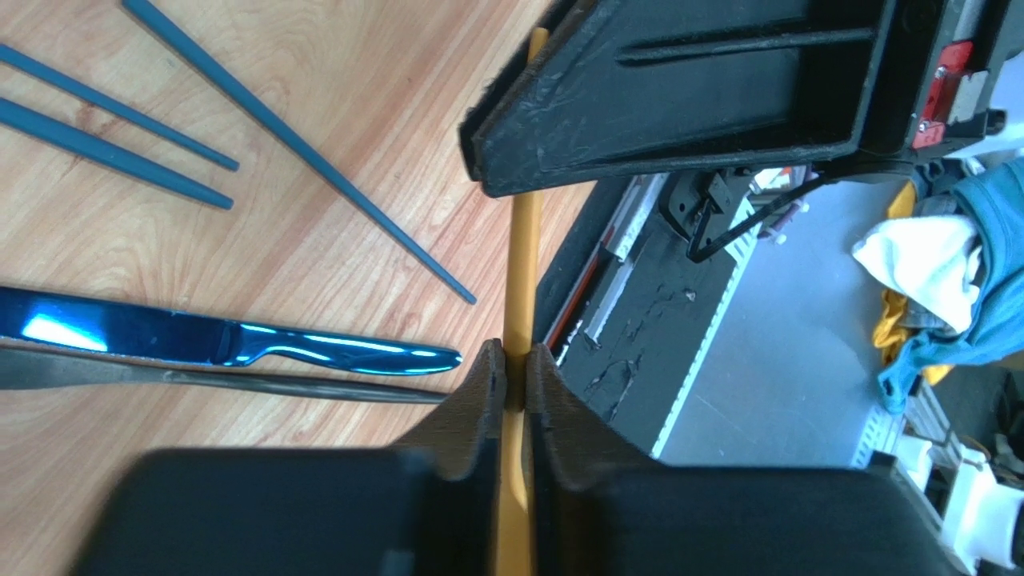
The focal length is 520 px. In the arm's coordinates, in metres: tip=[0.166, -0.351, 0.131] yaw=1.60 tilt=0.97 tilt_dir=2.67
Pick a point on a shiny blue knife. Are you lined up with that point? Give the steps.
Shiny blue knife: at (101, 326)
Spot straight below the gripper: (373, 317)
Offset right in the image ≈ -0.104 m
Offset up in the image ≈ 0.002 m
Image right, in the arm's axes = (cos(yaw), sin(yaw)) = (cos(1.60), sin(1.60)) = (-0.029, 1.000)
Image up, in the arm's axes = (-sin(yaw), cos(yaw)) = (-1.000, -0.029)
Move = offset right * image right + offset up * image up = -0.104 * (-0.029, 1.000) + 0.002 * (-1.000, -0.029) = (0.001, -0.104) m
Target = tip + move = (0.166, -0.351) + (0.001, -0.104) = (0.167, -0.455) m
Length of the move = sqrt(0.001^2 + (-0.104)^2) = 0.104 m
Lined up (within 0.02 m)? 0.104 >= 0.02, so no
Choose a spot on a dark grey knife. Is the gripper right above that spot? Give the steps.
Dark grey knife: at (34, 369)
Spot straight below the gripper: (373, 317)
Offset right in the image ≈ -0.122 m
Offset up in the image ≈ -0.011 m
Image right, in the arm's axes = (cos(yaw), sin(yaw)) = (cos(1.60), sin(1.60)) = (-0.029, 1.000)
Image up, in the arm's axes = (-sin(yaw), cos(yaw)) = (-1.000, -0.029)
Move = offset right * image right + offset up * image up = -0.122 * (-0.029, 1.000) + (-0.011) * (-1.000, -0.029) = (0.015, -0.122) m
Target = tip + move = (0.166, -0.351) + (0.015, -0.122) = (0.181, -0.473) m
Length of the move = sqrt(0.015^2 + (-0.122)^2) = 0.123 m
Lined up (within 0.02 m)? 0.123 >= 0.02, so no
